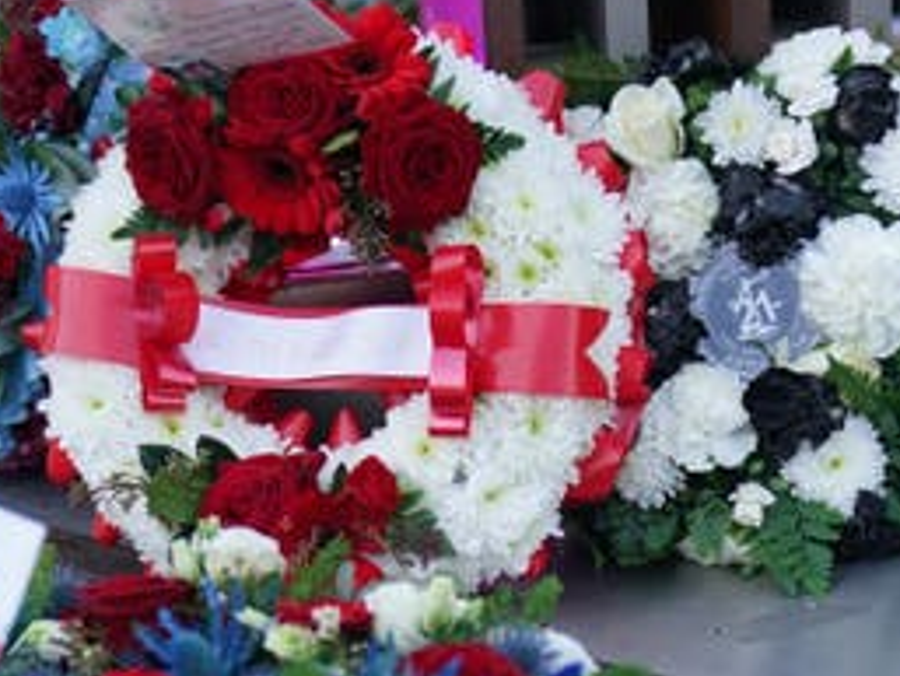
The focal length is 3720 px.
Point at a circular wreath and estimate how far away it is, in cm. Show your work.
Pixel: (397, 204)
Endpoints: (68, 232), (635, 338)
Apparent span = √((635 - 68)² + (338 - 232)²) = 577 px
Physical span ≈ 32.5 cm
Depth = focal length · physical span / apparent span = 3720 · 32.5 / 577 = 209.5 cm
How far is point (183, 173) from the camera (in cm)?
208.6
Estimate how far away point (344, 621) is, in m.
1.853
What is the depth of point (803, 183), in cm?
223.4
